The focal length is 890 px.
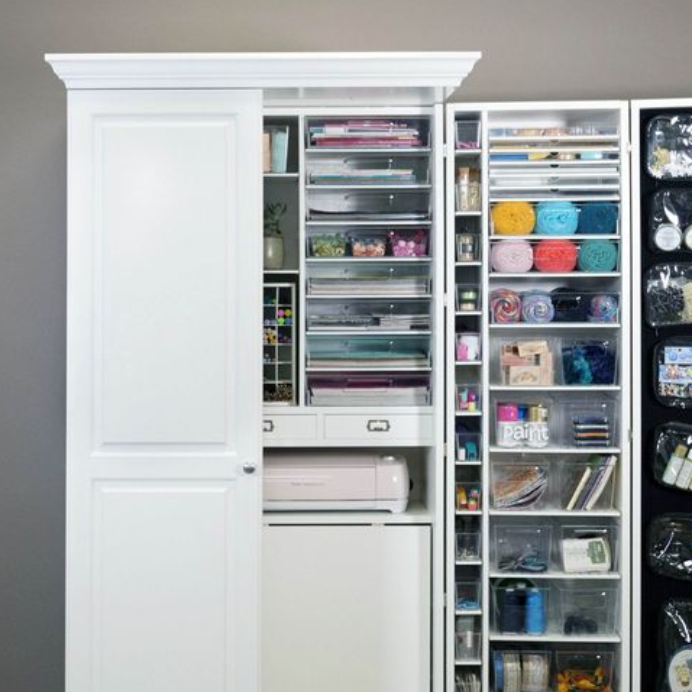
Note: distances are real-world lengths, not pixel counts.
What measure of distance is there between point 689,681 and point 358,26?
236 centimetres

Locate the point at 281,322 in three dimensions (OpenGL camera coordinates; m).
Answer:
(-0.20, 0.07, -2.79)

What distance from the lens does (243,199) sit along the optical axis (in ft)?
8.03

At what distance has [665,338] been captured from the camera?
2675 millimetres

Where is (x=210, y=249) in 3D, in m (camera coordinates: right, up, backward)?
(-0.37, 0.26, -2.44)

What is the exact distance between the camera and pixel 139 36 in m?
3.08

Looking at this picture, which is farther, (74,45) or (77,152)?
(74,45)

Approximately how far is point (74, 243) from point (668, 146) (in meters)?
1.74

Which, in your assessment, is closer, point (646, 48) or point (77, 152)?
point (77, 152)

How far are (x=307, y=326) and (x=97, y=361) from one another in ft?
2.17

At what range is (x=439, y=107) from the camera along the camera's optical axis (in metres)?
2.68

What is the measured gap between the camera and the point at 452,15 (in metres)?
3.07

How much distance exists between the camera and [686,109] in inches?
105

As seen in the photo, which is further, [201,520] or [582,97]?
[582,97]

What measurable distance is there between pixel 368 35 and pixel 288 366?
1.19 metres

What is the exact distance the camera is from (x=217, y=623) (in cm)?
241

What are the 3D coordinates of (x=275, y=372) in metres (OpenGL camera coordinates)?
(-0.22, -0.08, -2.77)

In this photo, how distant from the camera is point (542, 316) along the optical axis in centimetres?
274

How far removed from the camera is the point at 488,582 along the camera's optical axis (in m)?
2.70

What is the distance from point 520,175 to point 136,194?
1151 mm

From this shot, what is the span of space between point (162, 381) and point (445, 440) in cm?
85
